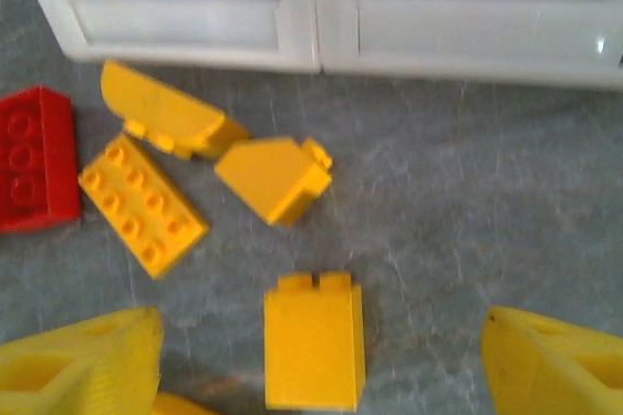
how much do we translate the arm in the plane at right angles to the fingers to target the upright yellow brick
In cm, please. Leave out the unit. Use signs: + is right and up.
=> (-0.3, -4.6)
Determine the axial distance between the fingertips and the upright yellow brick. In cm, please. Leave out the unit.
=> 3.8
